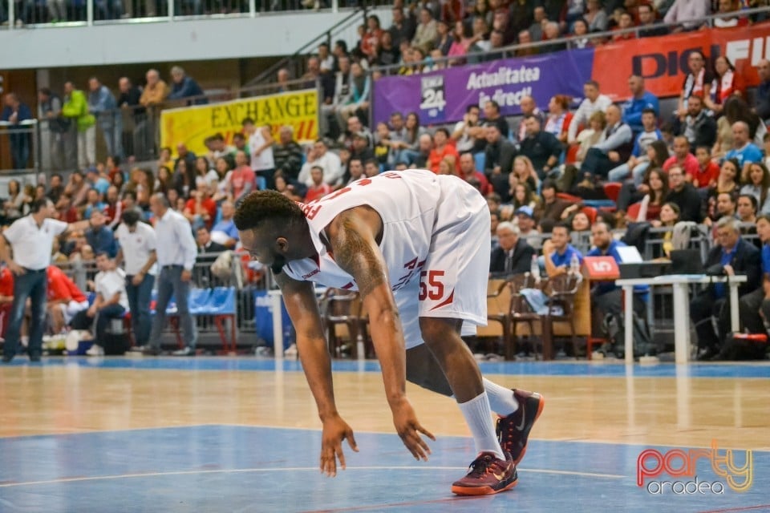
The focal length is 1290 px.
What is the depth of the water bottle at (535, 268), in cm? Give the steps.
Endpoints: (534, 254), (536, 283)
Real span ≈ 34.8 cm
Apparent span = √((536 - 534)² + (283 - 254)²) = 29 px
Depth = focal length · real span / apparent span = 1290 · 34.8 / 29 = 1548.0 cm
